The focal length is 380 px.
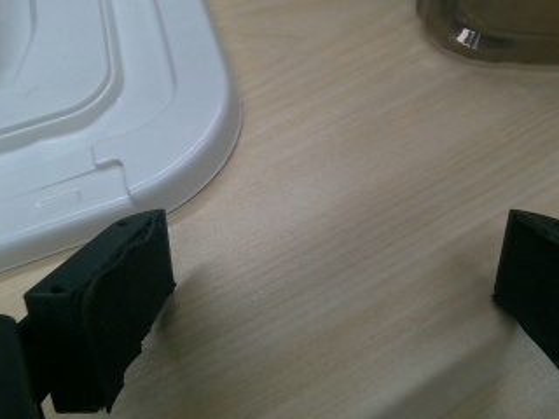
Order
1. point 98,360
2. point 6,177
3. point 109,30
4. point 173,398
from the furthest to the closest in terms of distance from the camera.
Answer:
point 109,30
point 6,177
point 173,398
point 98,360

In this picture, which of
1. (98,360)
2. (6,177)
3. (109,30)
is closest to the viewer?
(98,360)

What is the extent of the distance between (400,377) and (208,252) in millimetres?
61

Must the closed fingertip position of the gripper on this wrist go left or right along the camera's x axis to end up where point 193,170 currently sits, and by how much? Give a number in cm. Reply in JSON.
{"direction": "left", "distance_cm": 4.1}

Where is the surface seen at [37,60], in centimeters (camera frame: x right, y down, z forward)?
(-8.3, -5.1, 13.4)

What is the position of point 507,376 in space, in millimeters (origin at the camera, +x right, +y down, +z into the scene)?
(56, 41, 89)

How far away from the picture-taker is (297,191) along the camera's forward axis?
0.117m

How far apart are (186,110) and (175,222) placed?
34 mm

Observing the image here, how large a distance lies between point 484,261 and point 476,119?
0.167 ft

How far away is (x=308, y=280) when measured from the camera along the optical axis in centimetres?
10.4

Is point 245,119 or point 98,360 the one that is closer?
point 98,360

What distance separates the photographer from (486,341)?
93 millimetres

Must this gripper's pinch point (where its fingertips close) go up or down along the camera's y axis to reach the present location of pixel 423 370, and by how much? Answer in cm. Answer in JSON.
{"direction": "down", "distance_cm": 3.2}

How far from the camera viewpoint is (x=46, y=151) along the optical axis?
12.2 centimetres

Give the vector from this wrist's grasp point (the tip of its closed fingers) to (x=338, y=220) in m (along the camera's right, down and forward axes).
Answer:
(0.001, -0.004, -0.001)

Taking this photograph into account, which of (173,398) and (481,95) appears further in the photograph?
(481,95)

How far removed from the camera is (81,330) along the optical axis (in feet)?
0.203

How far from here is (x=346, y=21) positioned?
0.151m

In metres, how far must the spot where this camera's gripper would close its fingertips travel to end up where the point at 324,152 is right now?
0.028

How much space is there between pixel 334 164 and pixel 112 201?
0.216 feet

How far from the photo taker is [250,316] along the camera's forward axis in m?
0.101

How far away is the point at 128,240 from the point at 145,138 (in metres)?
0.046

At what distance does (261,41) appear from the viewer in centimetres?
14.8

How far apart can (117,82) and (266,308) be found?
0.297 ft

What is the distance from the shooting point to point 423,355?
9.3 centimetres

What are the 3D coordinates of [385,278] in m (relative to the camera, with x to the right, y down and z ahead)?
(0.029, 0.019, 0.103)

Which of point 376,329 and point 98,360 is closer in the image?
point 98,360
